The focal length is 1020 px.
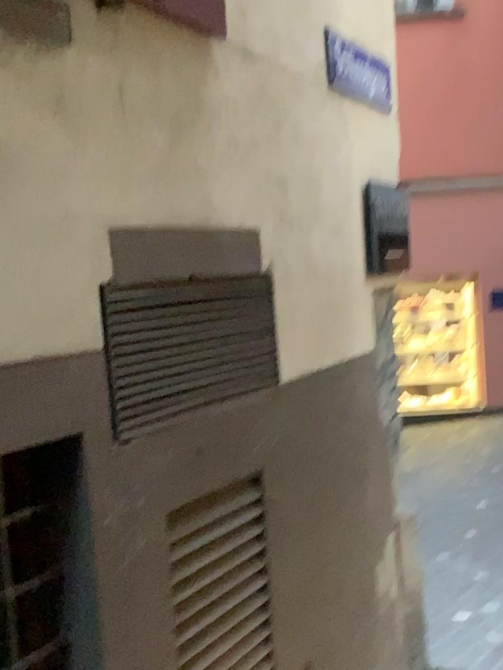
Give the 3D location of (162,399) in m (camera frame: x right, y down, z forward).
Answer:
(-0.23, 0.17, 2.65)

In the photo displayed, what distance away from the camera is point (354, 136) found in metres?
4.06

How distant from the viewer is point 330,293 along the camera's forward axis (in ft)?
12.3

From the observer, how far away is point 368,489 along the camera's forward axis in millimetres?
3989

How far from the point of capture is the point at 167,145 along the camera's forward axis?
269 cm

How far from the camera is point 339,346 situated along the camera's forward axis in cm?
380

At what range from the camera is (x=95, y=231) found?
242cm

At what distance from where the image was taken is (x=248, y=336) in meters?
3.08

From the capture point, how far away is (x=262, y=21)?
3.25 m

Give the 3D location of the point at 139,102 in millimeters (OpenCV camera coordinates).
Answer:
(-281, -582, 2581)

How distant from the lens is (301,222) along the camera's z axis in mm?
3507

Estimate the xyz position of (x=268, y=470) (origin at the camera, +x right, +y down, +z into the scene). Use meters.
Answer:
(0.05, 0.42, 3.14)
